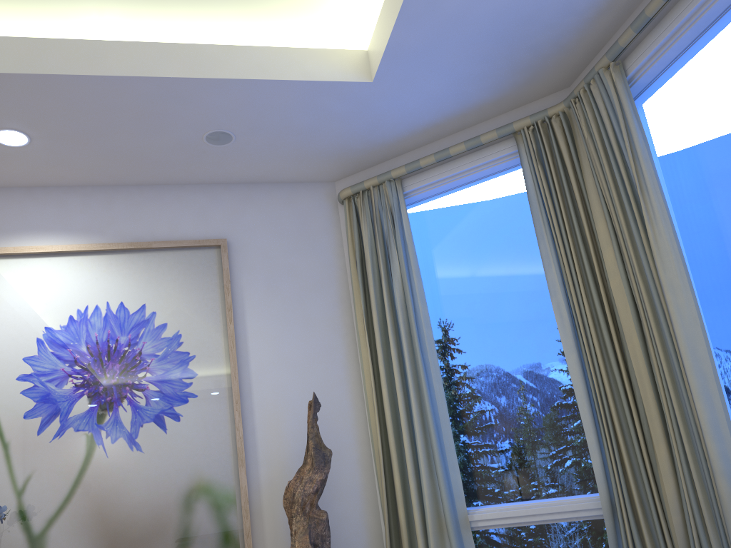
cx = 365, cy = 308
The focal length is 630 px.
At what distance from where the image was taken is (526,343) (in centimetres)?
272

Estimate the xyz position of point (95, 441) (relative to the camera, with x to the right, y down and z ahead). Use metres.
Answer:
(-1.14, 0.56, 2.66)

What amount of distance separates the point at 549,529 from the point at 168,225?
84.8 inches

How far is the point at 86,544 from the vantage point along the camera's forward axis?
254 cm

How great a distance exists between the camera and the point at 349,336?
306 centimetres

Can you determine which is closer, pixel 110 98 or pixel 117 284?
pixel 110 98

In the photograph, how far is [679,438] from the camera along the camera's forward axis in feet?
7.10

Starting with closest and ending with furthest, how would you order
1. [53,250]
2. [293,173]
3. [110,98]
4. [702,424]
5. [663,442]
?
[702,424], [663,442], [110,98], [53,250], [293,173]

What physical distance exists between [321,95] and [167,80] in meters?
0.59

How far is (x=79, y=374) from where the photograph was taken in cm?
272

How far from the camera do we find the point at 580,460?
2529 millimetres

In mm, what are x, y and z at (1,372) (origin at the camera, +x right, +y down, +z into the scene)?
(-1528, 270, 2656)

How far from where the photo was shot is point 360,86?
2526 millimetres

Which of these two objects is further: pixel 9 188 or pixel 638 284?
pixel 9 188

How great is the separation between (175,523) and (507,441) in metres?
1.44

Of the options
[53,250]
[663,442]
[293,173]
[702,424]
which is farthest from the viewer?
[293,173]

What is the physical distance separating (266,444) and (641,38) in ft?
7.24

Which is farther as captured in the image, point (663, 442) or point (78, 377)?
point (78, 377)

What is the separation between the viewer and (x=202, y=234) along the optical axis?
3039 mm

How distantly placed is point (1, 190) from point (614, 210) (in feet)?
8.72

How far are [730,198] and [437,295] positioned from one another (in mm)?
1284

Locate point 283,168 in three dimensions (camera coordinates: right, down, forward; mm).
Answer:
(-400, -679, 3068)

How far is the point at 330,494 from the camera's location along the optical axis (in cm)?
282
